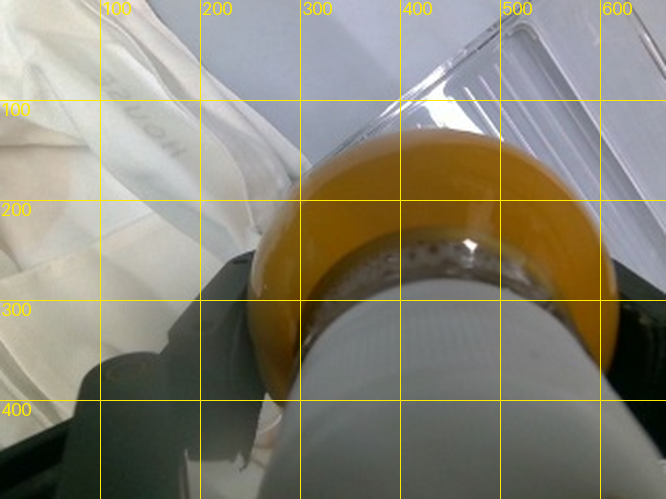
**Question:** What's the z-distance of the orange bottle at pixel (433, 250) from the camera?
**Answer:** 7.1cm

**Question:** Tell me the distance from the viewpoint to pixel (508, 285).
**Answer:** 6.5cm

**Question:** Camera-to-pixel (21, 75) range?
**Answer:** 21.4cm

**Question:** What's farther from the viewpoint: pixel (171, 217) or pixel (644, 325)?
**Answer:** pixel (171, 217)

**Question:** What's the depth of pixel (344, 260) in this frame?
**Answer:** 7.7cm

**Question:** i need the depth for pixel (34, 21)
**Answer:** 20.9cm

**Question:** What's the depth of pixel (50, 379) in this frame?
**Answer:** 26.6cm

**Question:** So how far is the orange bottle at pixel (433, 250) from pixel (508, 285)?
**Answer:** 1.3cm

